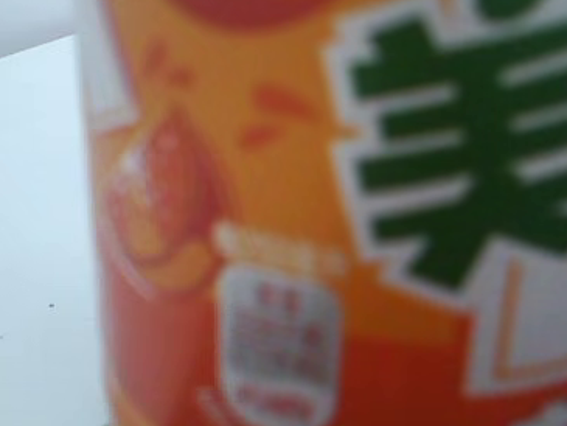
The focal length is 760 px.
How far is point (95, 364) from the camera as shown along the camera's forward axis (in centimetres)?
29.2

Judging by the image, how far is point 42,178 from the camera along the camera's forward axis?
42.6 centimetres

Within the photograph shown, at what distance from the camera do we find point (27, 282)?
338 millimetres

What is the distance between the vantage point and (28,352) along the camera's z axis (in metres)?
0.297

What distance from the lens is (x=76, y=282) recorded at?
0.339 m

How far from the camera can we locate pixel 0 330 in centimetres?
30.9

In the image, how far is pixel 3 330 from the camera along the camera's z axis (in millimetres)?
309

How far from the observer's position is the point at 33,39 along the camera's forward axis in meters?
0.700

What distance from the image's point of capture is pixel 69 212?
1.287 feet
